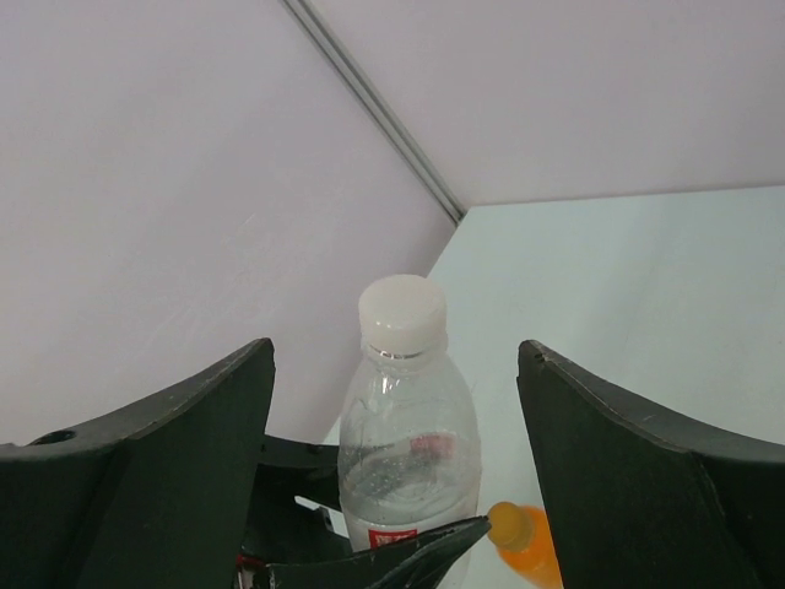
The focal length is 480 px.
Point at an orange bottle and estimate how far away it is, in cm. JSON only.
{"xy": [525, 544], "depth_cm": 42.9}
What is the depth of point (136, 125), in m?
0.677
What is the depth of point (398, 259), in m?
0.995
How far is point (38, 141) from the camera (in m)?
0.608
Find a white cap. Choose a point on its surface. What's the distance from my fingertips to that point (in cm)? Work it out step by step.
Where the fingertips would meet: at (394, 351), depth: about 14.9 cm
White cap: at (401, 315), depth: about 18.3 cm
Forward = object depth - fingertip depth = 18.3 - 14.9 = 3.4 cm
Right of the fingertips: about 0.3 cm
Down from the fingertips: about -1.0 cm
Straight-line distance = sqrt(forward^2 + right^2 + down^2) = sqrt(3.4^2 + 0.3^2 + (-1.0)^2) = 3.6 cm
